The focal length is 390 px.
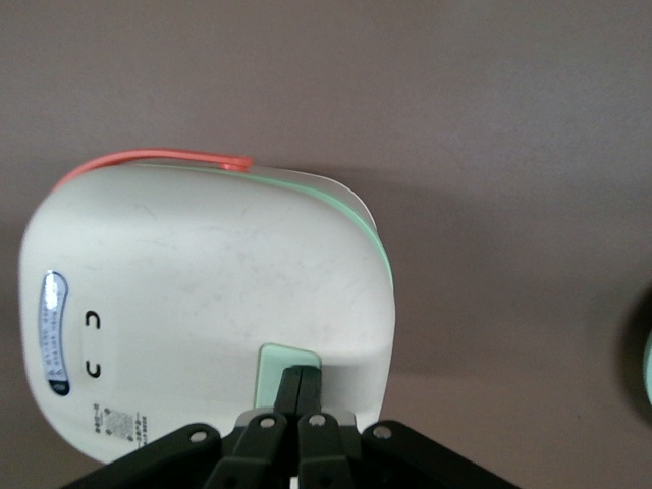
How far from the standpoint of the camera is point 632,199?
1.059 feet

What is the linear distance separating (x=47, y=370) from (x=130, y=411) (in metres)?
0.044

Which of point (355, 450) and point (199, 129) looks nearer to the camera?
point (355, 450)

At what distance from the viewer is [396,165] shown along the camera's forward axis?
332mm

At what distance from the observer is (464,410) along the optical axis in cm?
37.9

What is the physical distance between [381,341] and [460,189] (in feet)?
0.682

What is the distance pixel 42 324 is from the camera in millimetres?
176

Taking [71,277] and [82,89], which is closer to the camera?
[71,277]

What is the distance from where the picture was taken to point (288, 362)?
0.537ft

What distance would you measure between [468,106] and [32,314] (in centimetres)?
31.9

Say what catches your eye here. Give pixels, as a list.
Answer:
- pale green button [287, 364]

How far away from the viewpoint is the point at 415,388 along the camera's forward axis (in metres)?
0.378

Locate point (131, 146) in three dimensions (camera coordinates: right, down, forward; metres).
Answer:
(-0.176, -0.088, 0.347)

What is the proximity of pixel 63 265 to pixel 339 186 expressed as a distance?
0.188 metres

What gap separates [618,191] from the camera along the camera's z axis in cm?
32.2

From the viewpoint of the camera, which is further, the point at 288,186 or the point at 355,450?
the point at 288,186

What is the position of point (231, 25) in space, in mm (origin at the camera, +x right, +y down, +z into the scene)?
(-81, -179, 318)

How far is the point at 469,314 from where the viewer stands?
357mm
